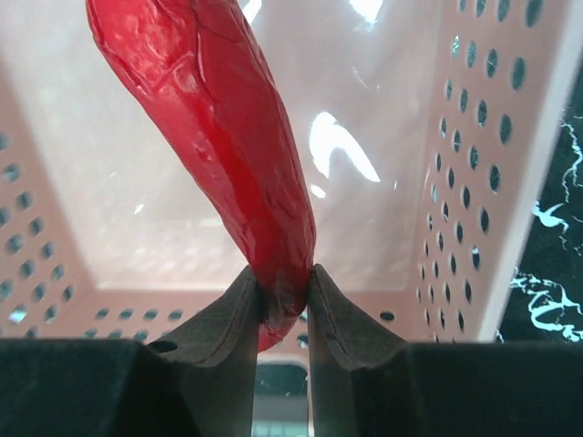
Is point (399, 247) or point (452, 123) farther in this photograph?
point (399, 247)

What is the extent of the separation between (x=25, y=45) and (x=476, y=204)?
0.19 metres

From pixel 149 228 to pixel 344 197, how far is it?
0.11m

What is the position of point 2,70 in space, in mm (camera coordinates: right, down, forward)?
(-126, -64, 169)

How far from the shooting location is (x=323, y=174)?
19.4 centimetres

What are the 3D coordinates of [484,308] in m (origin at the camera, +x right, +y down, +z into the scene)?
(0.062, 0.029, 0.126)

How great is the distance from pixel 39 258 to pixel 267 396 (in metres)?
0.13

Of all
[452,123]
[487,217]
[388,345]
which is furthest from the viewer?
[452,123]

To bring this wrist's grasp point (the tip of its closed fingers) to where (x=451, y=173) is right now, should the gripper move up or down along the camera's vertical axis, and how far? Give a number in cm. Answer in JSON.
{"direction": "up", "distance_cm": 3.8}

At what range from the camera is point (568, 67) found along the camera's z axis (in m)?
0.09

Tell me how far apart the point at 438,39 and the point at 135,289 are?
20.8 cm

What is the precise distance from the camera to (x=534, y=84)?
0.09m

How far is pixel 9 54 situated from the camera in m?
0.17

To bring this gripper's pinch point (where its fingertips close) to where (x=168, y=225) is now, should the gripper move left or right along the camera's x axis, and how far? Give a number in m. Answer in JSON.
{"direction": "left", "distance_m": 0.065}

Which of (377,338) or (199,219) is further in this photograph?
(199,219)

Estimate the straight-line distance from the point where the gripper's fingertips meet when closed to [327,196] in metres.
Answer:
0.06

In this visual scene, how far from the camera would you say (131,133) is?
0.622ft

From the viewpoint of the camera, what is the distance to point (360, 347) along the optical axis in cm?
7.4

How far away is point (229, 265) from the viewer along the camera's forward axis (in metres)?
0.23

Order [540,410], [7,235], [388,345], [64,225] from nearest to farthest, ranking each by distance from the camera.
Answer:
[540,410], [388,345], [7,235], [64,225]

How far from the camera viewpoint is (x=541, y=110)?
93mm

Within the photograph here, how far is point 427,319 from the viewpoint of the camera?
0.19 meters

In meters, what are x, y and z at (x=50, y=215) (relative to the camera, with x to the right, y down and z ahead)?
(-0.125, -0.002, 0.202)

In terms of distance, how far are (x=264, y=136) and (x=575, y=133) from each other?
0.530 ft

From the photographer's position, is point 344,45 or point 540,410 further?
point 344,45

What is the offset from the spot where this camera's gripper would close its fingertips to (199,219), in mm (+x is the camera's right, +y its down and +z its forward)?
(-47, -20, 64)

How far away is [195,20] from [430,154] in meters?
0.13
